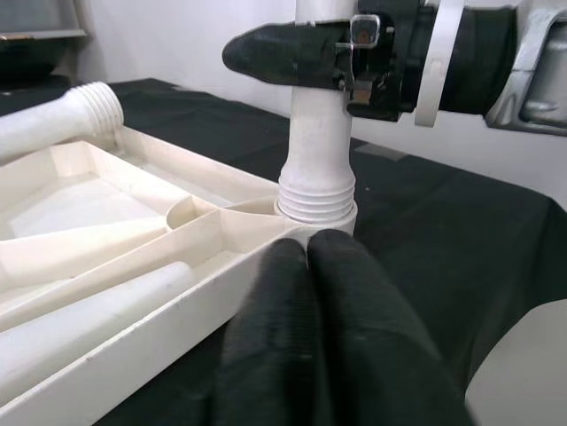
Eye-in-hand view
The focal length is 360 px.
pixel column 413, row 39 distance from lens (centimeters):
16.4
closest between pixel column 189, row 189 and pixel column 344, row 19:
pixel column 344, row 19
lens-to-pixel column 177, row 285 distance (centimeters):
18.7
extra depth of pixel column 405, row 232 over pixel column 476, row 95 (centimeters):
11.8
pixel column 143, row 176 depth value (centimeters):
30.5
